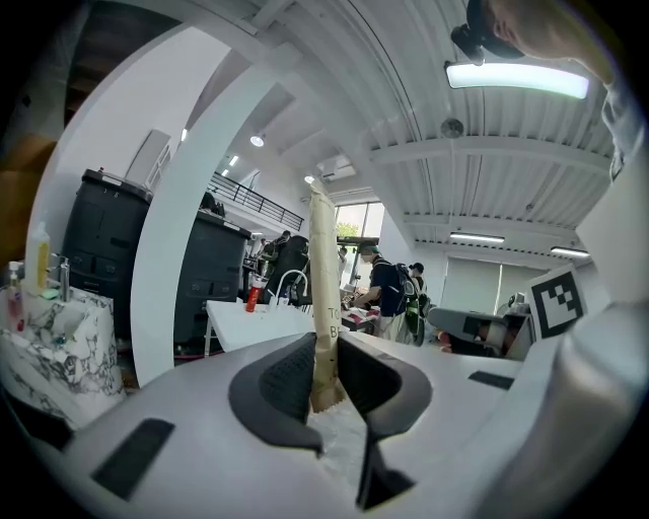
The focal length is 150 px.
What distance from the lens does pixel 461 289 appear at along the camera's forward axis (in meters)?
3.58

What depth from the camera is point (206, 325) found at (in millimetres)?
887

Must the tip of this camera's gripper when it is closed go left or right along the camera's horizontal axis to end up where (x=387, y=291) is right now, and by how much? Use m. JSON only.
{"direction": "right", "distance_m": 0.612}

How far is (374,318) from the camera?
1593 millimetres

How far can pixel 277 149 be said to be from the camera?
16.995 ft

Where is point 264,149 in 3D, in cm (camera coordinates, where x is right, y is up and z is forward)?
(-235.3, 435.9, 501.1)

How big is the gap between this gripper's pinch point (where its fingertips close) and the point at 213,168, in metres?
0.86

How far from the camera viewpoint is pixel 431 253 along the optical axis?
161.12 inches

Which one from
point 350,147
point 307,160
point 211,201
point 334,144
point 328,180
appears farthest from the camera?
point 328,180

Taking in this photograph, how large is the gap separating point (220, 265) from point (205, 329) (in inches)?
19.23

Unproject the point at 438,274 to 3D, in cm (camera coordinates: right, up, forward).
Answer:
(338.3, -41.1, 391.3)

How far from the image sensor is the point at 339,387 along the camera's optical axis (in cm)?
9.5

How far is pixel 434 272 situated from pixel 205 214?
5182 millimetres

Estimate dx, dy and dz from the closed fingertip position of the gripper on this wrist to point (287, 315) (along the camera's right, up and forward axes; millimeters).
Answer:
(-286, -367, 995)

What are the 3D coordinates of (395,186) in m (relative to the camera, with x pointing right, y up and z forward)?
(1.221, 1.269, 2.319)

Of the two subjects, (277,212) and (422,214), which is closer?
(422,214)

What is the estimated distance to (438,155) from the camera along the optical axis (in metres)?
1.24

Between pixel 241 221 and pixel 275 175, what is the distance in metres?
2.39

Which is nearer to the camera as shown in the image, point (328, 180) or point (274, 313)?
point (274, 313)

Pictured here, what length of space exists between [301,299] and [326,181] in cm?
589.1

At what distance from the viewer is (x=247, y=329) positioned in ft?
2.27

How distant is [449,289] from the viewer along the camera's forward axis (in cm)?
379.9

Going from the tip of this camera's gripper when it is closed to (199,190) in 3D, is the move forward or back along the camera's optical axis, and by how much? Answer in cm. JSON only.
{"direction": "forward", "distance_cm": 43.7}

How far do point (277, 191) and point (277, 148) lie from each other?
1.78 meters

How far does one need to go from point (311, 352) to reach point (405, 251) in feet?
17.00

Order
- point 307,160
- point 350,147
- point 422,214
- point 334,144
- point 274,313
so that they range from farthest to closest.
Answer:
point 307,160, point 334,144, point 422,214, point 350,147, point 274,313
